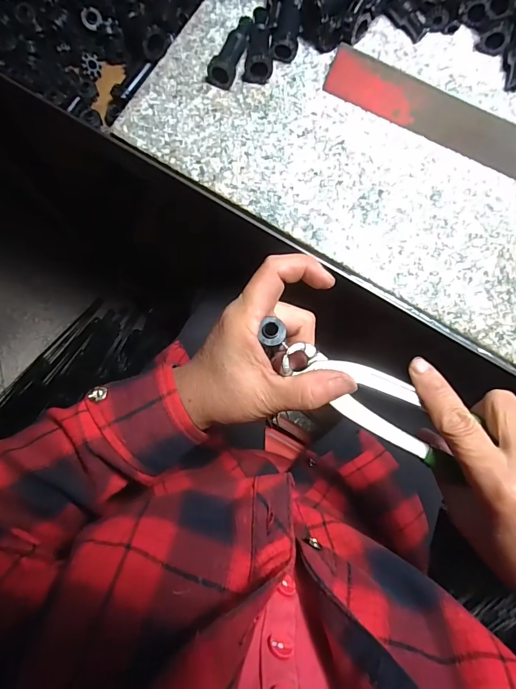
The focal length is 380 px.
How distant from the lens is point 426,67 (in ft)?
1.20

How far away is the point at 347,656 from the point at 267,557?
59 millimetres

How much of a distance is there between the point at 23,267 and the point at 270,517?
1.18 meters

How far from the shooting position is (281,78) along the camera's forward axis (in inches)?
13.90

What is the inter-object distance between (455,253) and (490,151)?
98 millimetres

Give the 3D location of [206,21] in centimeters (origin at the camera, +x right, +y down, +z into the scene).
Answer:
(-4.8, -30.1, 35.8)

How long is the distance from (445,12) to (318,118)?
6.08 inches

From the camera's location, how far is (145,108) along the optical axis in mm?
340

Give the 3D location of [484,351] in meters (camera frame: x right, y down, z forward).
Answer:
(0.190, 0.006, 0.327)

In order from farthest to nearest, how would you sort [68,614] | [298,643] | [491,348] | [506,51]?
1. [506,51]
2. [491,348]
3. [298,643]
4. [68,614]

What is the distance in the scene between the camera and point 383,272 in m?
0.33

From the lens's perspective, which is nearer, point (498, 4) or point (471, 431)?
point (471, 431)

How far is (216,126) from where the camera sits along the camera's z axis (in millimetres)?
342

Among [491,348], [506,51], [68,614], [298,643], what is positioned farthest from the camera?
[506,51]

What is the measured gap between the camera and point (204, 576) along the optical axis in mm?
200

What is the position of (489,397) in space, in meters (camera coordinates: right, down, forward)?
(0.134, 0.031, 0.224)

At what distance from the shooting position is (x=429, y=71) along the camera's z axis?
36.5cm

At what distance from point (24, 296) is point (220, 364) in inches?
44.62

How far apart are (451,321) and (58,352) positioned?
1.06m

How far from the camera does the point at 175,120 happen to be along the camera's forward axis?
340 mm

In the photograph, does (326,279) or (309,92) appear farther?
(309,92)

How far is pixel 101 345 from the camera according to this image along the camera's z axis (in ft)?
3.61

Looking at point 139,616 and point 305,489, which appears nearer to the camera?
point 139,616
